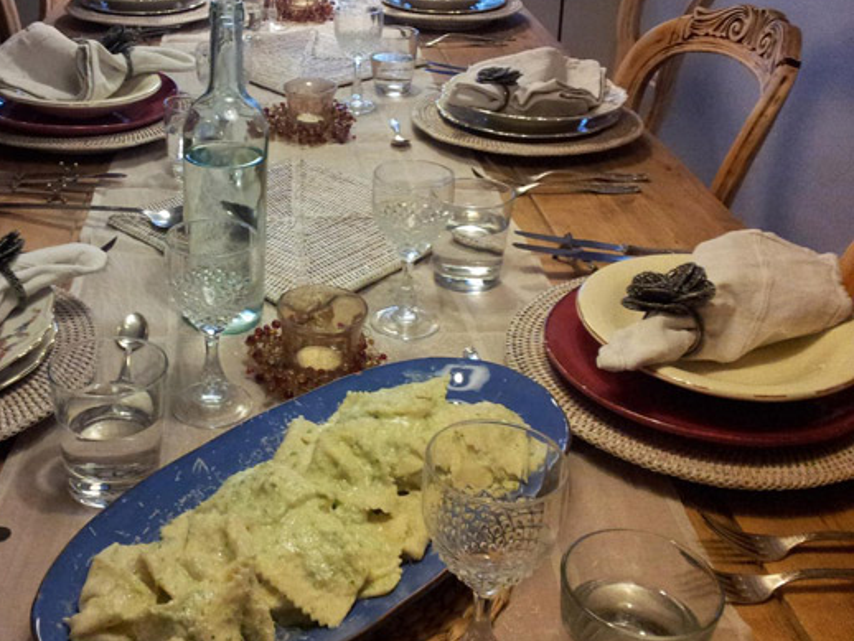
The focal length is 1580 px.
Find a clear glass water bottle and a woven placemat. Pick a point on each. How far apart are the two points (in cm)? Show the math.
Clear glass water bottle: at (228, 140), depth ≈ 137.4 cm
Woven placemat: at (307, 231), depth ≈ 145.4 cm
Offset in the image plane ≈ 10.5 cm
Depth offset = 145.4 - 137.4 = 8.0 cm
Total distance = √(offset in the image plane² + depth offset²) = √(10.5² + 8.0²) = 13.2 cm
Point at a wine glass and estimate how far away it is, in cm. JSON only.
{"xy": [492, 516], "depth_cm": 92.3}
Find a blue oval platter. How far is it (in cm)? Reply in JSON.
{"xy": [254, 452], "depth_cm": 108.0}
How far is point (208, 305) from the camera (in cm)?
116.9
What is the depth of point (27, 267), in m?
1.23
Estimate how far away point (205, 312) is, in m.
1.17
